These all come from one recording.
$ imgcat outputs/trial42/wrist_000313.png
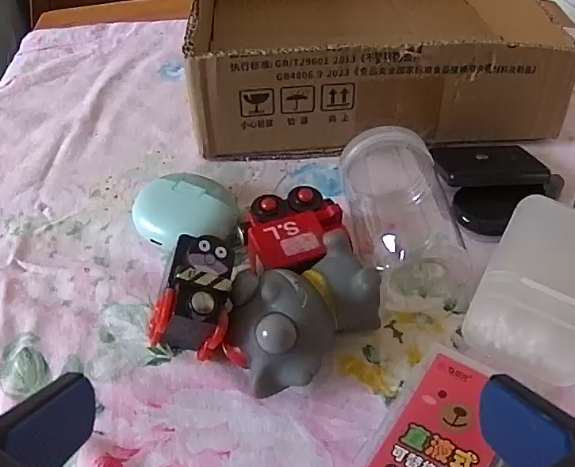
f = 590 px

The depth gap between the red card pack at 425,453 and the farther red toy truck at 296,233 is 2.6 in.
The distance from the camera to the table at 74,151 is 15.4 in.
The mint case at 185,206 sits 12.6 in from the camera.
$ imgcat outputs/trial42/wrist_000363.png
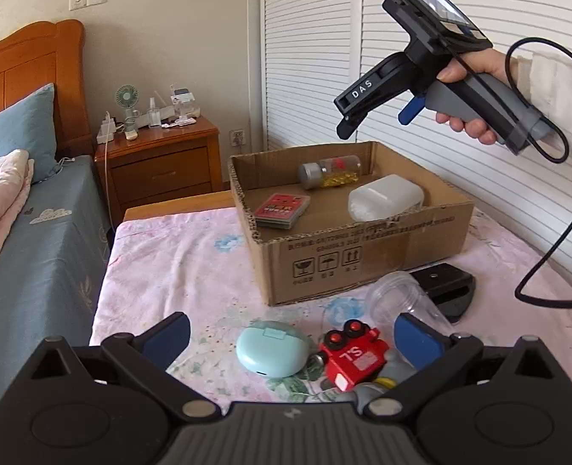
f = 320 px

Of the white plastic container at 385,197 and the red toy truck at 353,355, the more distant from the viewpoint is the white plastic container.
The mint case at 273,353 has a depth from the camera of 9.4 in.
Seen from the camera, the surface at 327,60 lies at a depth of 37.1 in.
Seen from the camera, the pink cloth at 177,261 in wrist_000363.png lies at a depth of 14.5 in.
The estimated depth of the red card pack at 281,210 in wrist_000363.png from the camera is 15.7 in.
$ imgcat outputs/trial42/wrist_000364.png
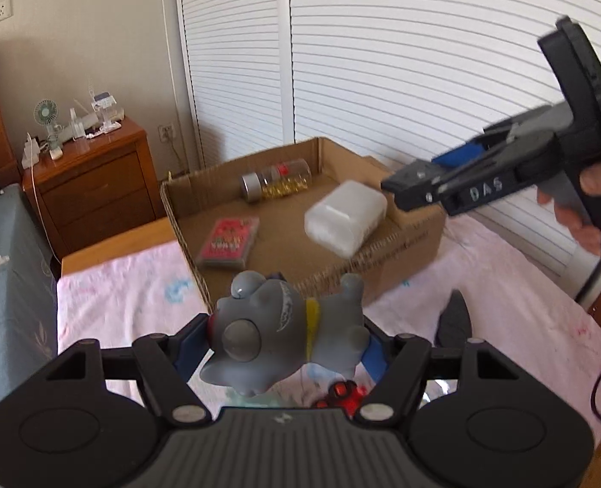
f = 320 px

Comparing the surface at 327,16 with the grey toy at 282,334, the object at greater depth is the surface at 327,16.
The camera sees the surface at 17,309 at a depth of 17.3 in.
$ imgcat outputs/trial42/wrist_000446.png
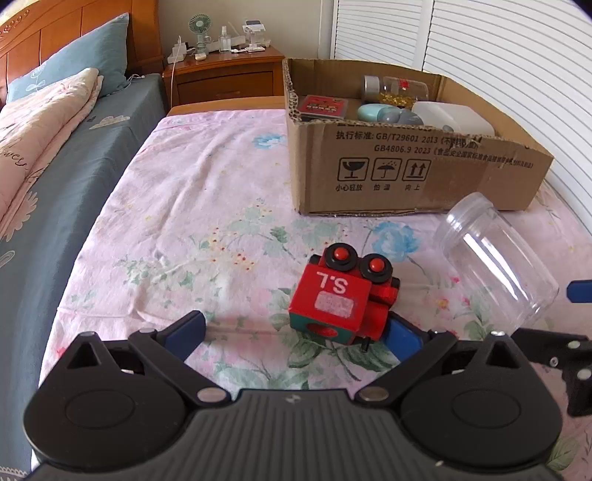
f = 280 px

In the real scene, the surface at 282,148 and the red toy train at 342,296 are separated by 7.6 in, point to point.
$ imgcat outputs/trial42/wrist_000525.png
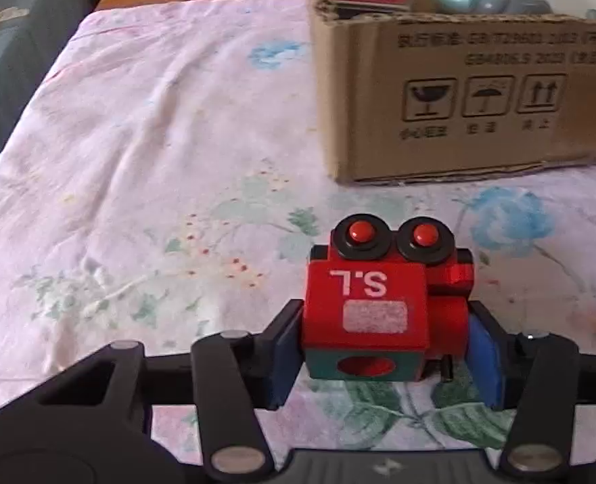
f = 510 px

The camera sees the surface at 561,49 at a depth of 6.5 in.
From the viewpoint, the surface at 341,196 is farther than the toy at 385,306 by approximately 2.9 in.
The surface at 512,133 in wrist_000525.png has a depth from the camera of 7.7 in.
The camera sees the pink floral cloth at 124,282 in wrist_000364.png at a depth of 13.5 in.
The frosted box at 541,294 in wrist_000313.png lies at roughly 9.8 in from the camera.
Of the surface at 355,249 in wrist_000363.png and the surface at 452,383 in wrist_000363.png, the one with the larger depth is the surface at 355,249 in wrist_000363.png.
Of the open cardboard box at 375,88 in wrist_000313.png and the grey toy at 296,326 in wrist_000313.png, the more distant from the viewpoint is the open cardboard box.
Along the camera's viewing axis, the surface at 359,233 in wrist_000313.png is 11.7 in out.
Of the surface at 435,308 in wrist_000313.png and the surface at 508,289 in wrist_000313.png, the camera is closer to the surface at 508,289 in wrist_000313.png.
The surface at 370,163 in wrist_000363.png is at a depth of 21.3 in.
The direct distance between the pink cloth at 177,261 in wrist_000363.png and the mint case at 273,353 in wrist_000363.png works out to 7.4 in.
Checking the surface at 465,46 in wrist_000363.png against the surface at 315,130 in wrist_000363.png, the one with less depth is the surface at 465,46 in wrist_000363.png.
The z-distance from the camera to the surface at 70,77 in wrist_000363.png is 36.8 in.
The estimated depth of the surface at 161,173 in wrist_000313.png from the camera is 14.7 in.
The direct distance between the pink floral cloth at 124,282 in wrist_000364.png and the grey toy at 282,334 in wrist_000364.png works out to 12.0 in.
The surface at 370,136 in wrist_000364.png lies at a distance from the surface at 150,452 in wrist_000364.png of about 28.2 in.
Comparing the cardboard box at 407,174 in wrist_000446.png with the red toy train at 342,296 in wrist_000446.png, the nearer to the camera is the red toy train.
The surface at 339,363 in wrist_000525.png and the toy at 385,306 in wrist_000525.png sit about 0.8 in from each other.
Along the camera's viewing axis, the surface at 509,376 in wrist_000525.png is 3.8 in out.
